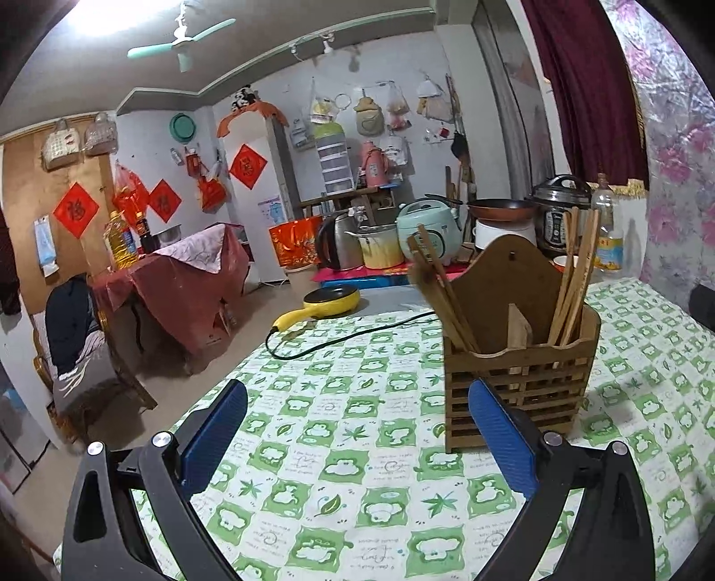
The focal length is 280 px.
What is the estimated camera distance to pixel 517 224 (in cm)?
73.1

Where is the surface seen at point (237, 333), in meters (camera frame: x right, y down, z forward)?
(-0.874, 0.207, 1.836)

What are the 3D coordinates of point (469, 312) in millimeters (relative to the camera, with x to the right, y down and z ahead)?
(105, 7, 246)

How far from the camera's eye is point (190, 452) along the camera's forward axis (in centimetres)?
6.2

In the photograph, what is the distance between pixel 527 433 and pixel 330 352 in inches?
17.09

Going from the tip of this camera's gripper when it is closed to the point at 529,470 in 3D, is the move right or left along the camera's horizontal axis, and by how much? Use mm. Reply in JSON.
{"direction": "right", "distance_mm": 49}

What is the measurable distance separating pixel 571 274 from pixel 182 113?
3.396 meters

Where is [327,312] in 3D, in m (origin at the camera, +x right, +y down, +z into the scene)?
(-0.077, 0.018, 0.671)

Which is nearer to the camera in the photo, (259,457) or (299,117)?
(259,457)

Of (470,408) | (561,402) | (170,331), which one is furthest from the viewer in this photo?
(170,331)

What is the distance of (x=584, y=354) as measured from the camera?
17.3cm

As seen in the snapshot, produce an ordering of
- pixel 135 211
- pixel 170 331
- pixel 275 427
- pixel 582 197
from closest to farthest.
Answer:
pixel 275 427
pixel 582 197
pixel 170 331
pixel 135 211

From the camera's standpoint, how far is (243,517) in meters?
0.185

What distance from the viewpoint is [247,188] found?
222.2 cm

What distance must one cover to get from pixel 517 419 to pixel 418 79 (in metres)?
2.613

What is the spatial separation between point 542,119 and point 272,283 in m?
2.971

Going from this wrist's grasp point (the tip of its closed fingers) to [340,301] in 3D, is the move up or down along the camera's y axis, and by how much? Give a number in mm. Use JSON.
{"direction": "up", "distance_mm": 44}

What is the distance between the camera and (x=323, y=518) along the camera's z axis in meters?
0.187

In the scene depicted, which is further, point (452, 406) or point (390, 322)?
point (390, 322)

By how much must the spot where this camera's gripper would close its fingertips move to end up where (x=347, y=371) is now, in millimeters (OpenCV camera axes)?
(-18, 68, 289)

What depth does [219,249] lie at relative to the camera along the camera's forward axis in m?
1.625

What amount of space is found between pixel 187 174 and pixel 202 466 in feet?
10.109

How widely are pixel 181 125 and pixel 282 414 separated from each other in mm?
3165

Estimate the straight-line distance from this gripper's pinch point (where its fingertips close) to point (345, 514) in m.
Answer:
0.161

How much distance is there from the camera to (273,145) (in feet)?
6.719

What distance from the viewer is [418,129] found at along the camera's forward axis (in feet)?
6.472

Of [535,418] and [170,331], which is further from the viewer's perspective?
[170,331]
